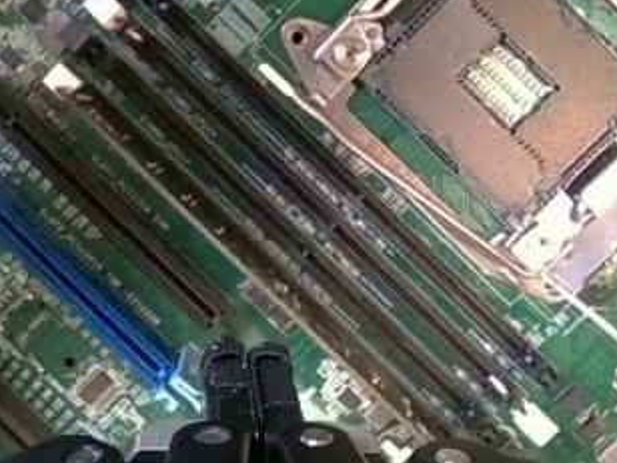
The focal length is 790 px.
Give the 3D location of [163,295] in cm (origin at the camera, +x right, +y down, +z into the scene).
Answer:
(-3.9, 1.7, 21.3)

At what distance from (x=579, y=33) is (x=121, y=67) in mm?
117

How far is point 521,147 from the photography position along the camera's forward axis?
0.696ft

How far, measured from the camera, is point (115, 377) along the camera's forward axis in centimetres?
21.6

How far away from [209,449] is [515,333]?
126 millimetres

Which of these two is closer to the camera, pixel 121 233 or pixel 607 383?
pixel 121 233

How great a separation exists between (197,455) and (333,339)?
0.359ft

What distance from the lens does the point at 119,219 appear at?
0.651ft

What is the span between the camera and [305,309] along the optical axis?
212 mm

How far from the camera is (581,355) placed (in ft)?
0.74

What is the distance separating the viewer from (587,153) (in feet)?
0.70

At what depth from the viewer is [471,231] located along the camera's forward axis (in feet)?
0.71

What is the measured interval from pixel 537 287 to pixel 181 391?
96 mm

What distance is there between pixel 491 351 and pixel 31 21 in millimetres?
150

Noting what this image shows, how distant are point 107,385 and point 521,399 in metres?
0.11

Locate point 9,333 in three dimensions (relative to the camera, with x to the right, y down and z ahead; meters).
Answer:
(-0.082, 0.028, 0.211)

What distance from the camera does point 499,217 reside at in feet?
0.70

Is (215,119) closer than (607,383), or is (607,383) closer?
(215,119)

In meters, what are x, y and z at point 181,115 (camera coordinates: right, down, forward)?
(-0.033, -0.031, 0.203)

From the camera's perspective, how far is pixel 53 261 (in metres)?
0.20
